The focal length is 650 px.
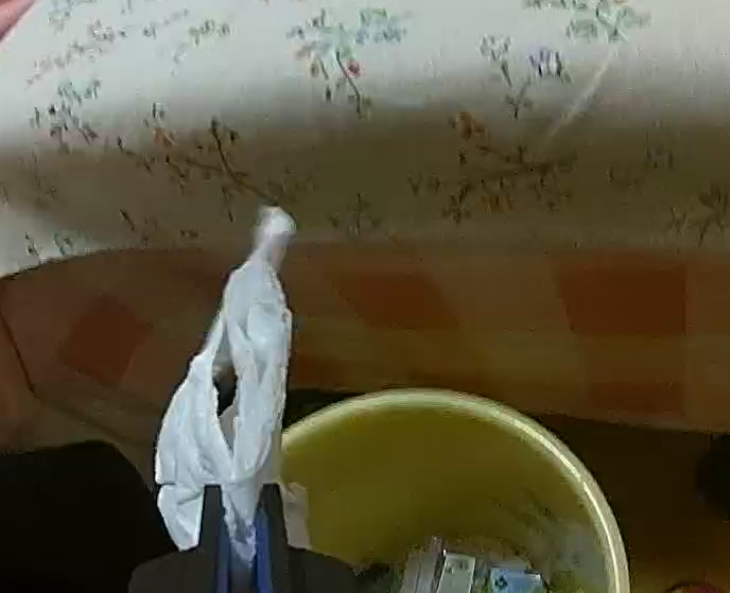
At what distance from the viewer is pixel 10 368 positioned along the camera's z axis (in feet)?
1.16

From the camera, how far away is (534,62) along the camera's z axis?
0.18 m

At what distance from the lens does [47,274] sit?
1.147ft

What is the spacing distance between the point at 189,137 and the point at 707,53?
0.595 feet

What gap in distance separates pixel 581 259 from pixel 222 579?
0.649 feet

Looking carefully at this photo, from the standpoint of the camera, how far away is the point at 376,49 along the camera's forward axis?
7.98 inches

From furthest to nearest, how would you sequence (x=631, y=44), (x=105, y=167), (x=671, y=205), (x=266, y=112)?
(x=105, y=167), (x=266, y=112), (x=671, y=205), (x=631, y=44)

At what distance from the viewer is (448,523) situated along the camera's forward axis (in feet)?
1.50

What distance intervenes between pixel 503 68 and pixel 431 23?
0.03m

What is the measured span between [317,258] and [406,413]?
0.09m

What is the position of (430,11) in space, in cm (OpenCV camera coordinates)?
(2.6, -9.7, 20.9)

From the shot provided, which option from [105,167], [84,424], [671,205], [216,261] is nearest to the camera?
[671,205]

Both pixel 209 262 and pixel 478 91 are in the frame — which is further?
pixel 209 262

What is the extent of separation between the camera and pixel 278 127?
219 mm

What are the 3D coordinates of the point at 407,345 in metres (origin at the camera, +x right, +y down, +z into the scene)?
(0.024, 0.027, 0.362)

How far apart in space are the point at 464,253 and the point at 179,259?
176 mm

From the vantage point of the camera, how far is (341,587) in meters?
0.09

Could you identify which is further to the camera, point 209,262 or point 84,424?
point 84,424

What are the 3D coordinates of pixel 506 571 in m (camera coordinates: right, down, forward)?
(0.112, 0.199, 0.449)

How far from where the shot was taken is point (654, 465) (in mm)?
481

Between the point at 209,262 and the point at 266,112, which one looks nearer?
the point at 266,112

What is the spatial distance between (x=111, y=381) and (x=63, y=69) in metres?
0.22

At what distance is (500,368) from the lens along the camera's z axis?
351 millimetres
